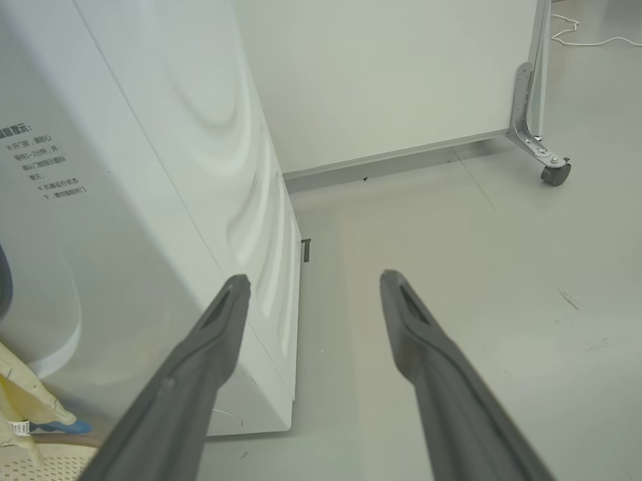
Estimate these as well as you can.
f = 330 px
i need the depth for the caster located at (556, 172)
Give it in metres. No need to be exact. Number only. 0.74
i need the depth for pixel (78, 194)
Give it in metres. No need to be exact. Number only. 0.20
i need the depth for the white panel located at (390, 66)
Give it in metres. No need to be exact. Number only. 0.73
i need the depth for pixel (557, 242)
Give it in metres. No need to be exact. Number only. 0.64
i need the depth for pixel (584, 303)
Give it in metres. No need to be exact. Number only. 0.53
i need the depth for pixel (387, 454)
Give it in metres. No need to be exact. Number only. 0.43
